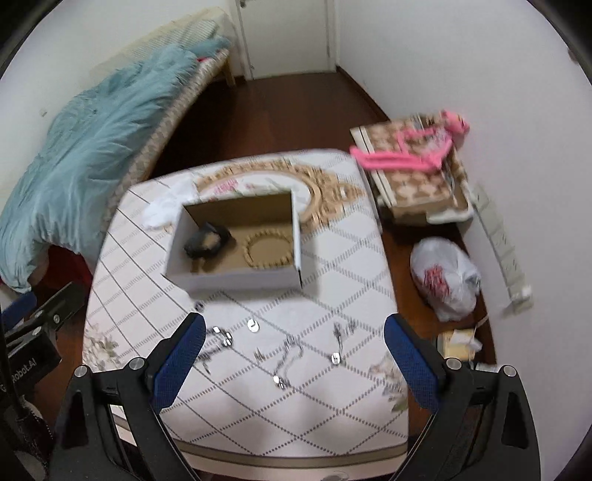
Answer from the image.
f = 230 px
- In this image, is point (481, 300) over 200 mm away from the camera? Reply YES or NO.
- YES
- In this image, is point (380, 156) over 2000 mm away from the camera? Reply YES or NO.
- NO
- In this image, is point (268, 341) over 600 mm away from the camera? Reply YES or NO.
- NO
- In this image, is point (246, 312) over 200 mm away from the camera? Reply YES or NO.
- YES
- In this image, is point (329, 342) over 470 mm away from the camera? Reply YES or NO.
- NO
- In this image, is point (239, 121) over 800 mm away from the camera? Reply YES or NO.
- YES
